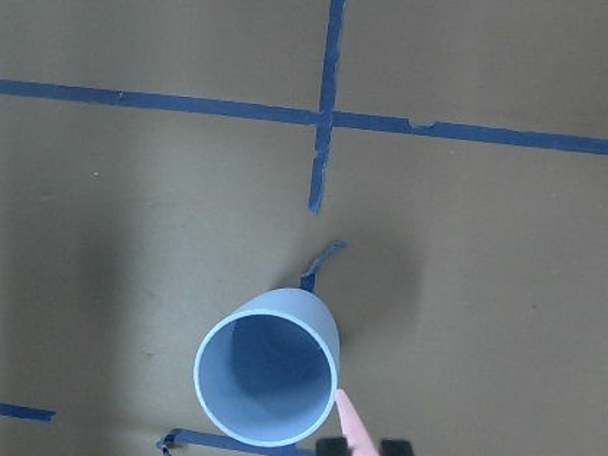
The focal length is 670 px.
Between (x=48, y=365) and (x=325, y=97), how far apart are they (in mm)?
282

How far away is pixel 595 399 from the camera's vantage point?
44.3cm

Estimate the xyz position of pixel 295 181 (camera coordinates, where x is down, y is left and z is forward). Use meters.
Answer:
(-0.032, 0.006, 0.449)

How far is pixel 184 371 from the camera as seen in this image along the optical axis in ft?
1.579

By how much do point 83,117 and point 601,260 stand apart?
36.0 centimetres

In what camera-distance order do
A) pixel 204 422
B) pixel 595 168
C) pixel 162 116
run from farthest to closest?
pixel 204 422, pixel 162 116, pixel 595 168

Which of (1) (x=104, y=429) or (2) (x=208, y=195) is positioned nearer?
(2) (x=208, y=195)

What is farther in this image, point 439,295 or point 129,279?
point 129,279

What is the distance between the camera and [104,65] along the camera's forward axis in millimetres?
455

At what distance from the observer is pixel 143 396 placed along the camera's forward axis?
19.23 inches

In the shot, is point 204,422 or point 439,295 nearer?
point 439,295

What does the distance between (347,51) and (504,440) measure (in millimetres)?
285

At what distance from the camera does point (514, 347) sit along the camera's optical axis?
0.445 m

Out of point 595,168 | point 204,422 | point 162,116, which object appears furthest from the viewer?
point 204,422

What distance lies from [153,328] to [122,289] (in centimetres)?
3.6

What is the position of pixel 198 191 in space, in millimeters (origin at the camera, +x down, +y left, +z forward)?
(-25, 72, 460)

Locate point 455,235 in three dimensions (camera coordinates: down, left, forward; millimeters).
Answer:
(5, -100, 440)

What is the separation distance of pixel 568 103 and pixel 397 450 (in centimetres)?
33.1

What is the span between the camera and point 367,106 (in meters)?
0.435

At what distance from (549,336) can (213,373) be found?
223mm

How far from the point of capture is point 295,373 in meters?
0.447

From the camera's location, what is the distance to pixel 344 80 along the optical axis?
0.435 metres

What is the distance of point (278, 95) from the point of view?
44.2cm
